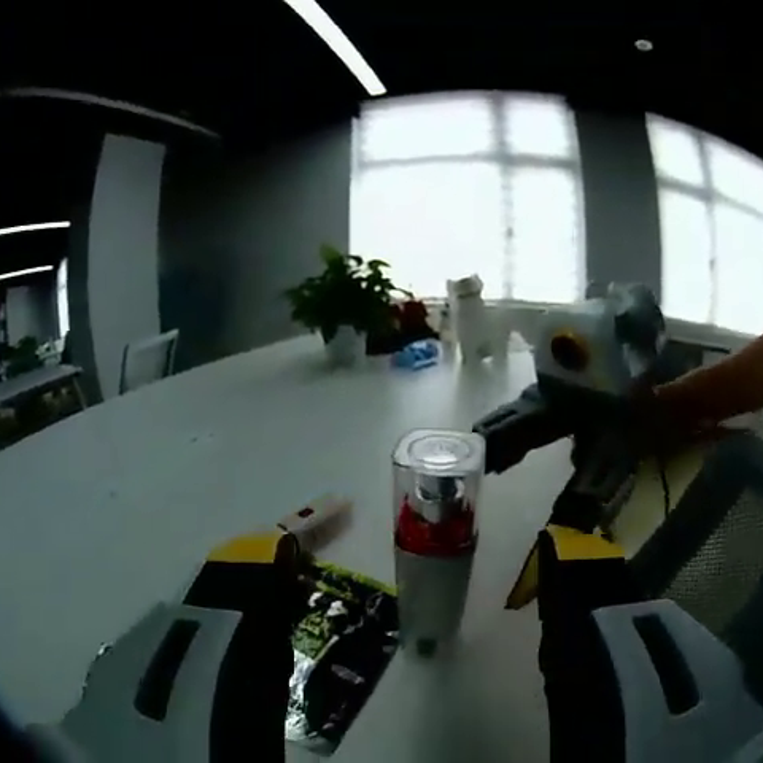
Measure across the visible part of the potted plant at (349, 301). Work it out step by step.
Real size ≈ 28.2 cm
Edge pixels: (321, 271), (381, 335)
Apparent size = √((381 − 321)² + (335 − 271)²) = 88 px
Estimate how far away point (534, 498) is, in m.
0.359
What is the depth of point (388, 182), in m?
2.140
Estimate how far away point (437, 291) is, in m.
2.313
